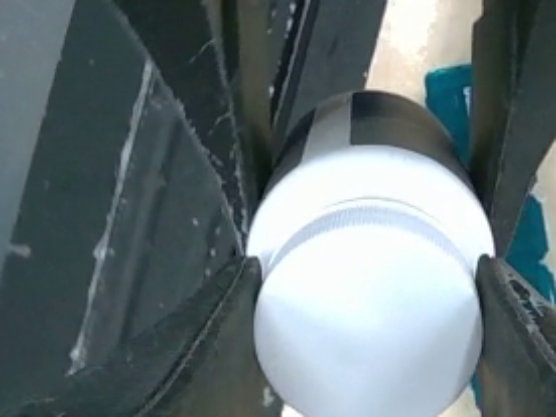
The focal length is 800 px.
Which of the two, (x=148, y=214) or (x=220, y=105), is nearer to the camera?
(x=220, y=105)

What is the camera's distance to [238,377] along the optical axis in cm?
11.3

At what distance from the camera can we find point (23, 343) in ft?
1.315

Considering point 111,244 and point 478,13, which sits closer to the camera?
point 478,13

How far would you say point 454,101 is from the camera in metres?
0.323

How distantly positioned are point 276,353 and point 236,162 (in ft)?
0.158

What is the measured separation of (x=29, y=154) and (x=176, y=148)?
76mm

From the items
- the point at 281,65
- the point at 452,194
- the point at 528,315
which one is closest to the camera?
the point at 528,315

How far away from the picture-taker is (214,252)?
0.375m

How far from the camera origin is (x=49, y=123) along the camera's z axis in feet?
1.311

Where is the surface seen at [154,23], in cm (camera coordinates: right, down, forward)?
(-2.2, -3.3, 14.3)

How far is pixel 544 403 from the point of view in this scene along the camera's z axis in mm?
81

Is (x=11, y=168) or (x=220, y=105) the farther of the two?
(x=11, y=168)

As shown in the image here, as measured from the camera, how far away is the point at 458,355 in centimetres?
13.1

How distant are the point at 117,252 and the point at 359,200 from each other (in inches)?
10.27

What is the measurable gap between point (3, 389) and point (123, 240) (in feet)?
0.312

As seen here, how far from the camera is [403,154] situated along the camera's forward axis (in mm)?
152

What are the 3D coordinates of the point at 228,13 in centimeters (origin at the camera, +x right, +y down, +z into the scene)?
(-0.9, -3.7, 15.2)

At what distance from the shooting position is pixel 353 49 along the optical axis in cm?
36.2

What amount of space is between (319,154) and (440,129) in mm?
40

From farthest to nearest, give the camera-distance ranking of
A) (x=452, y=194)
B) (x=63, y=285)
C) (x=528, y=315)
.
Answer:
1. (x=63, y=285)
2. (x=452, y=194)
3. (x=528, y=315)

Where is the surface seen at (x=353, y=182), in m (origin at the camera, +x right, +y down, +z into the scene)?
(0.014, -0.005, 0.148)

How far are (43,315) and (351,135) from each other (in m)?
0.274
